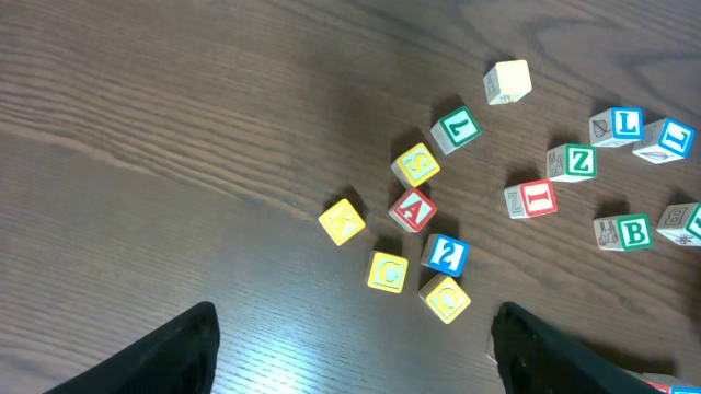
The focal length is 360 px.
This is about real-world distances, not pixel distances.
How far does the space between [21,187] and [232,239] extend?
0.654 ft

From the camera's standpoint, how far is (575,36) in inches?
14.52

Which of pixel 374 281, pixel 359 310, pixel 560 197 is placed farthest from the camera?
pixel 560 197

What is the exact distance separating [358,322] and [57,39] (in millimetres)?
394

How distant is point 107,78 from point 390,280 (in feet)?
1.073

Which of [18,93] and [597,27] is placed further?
[597,27]

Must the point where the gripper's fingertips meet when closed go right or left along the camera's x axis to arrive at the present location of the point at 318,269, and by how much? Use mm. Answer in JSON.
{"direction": "left", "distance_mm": 31}

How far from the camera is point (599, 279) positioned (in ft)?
1.126

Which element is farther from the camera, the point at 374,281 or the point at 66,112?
the point at 66,112

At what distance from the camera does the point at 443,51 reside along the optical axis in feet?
1.177

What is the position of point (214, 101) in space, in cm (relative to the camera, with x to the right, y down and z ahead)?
(-13.3, -9.3, 34.1)

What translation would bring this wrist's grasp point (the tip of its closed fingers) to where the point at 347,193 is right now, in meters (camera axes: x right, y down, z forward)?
(-0.004, -0.038, 0.244)

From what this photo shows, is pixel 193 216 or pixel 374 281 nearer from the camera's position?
pixel 374 281

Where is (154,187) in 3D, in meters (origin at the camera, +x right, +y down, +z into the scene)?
(-0.184, -0.009, 0.330)

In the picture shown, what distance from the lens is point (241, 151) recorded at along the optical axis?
0.337 metres

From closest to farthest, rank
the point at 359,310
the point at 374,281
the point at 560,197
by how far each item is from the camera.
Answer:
the point at 374,281 < the point at 359,310 < the point at 560,197

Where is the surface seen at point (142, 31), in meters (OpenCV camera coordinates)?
(-0.206, -0.163, 0.345)

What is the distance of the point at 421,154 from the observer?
31.5 cm

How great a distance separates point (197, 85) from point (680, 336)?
52.7cm

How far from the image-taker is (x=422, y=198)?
31.1 cm

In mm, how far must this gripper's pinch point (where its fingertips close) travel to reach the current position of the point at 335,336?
248

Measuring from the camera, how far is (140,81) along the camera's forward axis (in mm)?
339

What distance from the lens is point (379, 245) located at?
335 millimetres

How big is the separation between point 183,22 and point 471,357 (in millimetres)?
425

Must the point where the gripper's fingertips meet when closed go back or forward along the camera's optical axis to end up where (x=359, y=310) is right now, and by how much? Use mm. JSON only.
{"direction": "forward", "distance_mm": 233}

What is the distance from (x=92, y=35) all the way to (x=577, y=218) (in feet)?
1.663

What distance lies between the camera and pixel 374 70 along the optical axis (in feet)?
1.157
